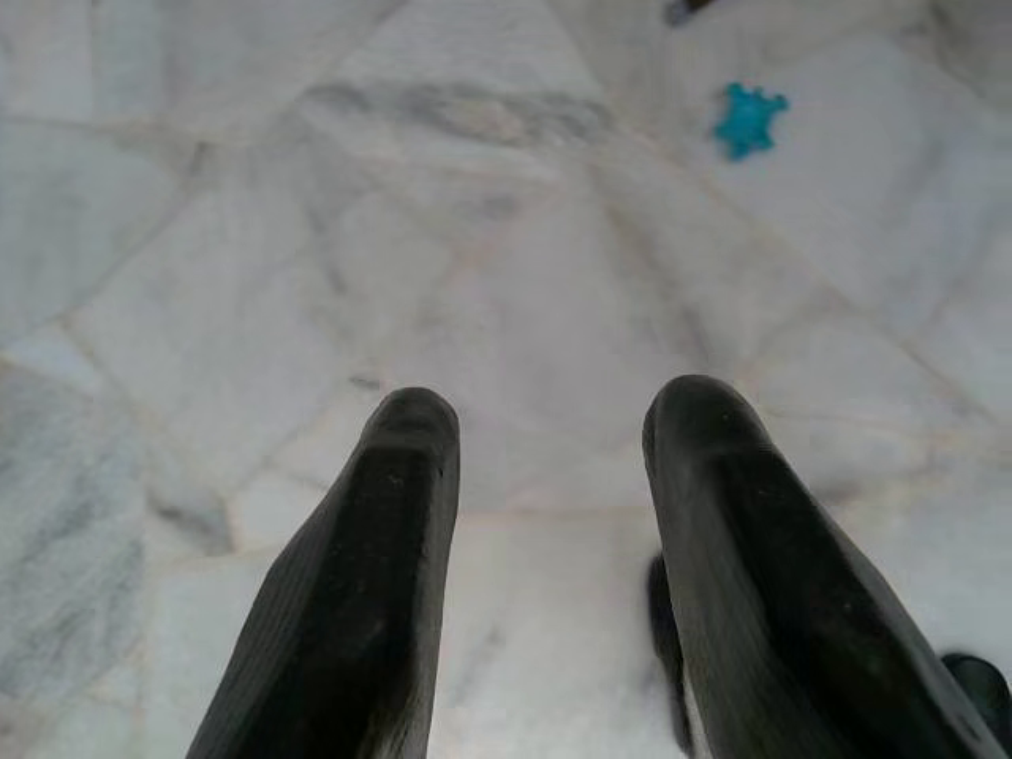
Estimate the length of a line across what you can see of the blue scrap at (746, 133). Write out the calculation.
True size ≈ 9.3 cm
Edges: (739, 160), (759, 89)
Size in pixels = sqrt((759 - 739)^2 + (160 - 89)^2) = 74 px
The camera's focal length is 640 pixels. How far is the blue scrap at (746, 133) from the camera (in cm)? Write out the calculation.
Distance from the camera = focal length * true size / size in pixels = 640 * 9.3 / 74 = 80.4 cm
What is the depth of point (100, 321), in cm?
78.5
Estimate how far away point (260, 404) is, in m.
0.72
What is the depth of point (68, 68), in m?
0.87
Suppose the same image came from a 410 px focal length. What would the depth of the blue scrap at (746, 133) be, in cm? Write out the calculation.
Distance from the camera = focal length * true size / size in pixels = 410 * 9.3 / 74 = 51.5 cm
